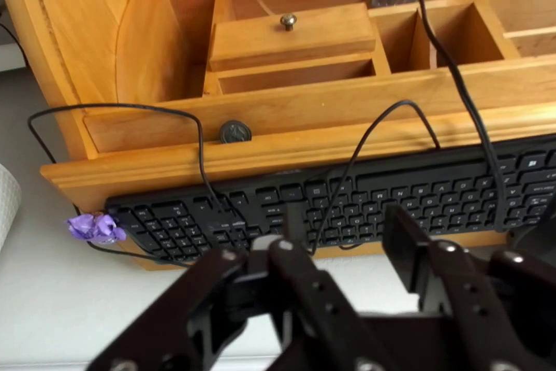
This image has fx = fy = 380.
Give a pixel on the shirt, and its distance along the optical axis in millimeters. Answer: I don't see the shirt anywhere in the frame.
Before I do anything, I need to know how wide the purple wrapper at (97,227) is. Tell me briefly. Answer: Just about 30 mm.
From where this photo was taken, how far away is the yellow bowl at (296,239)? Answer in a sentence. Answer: This image doesn't seem to have a yellow bowl in it.
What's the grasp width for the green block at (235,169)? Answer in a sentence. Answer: I don't see the green block anywhere in the frame.
